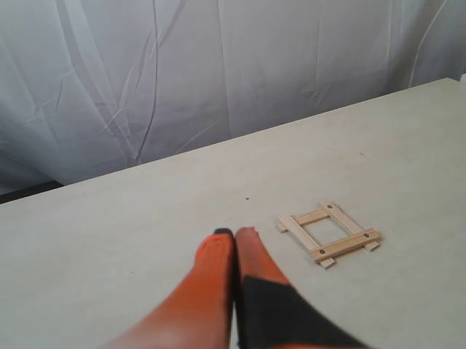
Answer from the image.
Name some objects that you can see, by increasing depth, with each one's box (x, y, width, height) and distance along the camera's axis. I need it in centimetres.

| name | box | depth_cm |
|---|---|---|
| wooden square frame | [277, 201, 104, 68] | 53.1 |
| white plastic sheet | [0, 0, 466, 193] | 75.3 |

